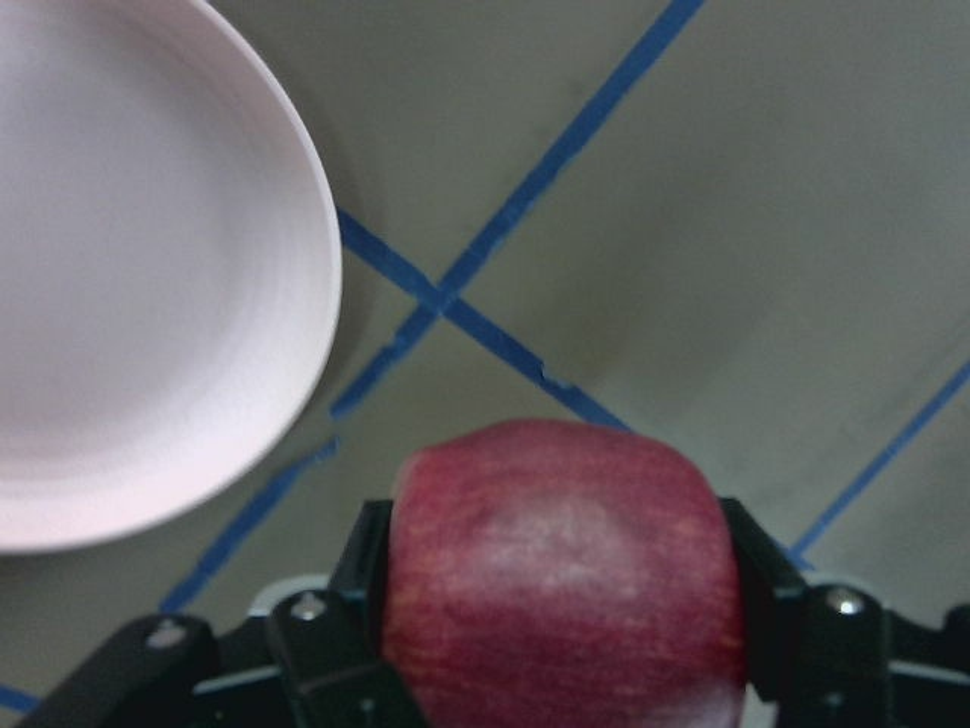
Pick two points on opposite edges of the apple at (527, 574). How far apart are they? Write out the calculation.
True size ≈ 5.9 cm
Edge pixels: (388, 574), (735, 574)
Apparent size = 735 - 388 = 347 px
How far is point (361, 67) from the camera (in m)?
0.236
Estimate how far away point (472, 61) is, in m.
0.245
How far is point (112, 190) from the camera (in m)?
0.224
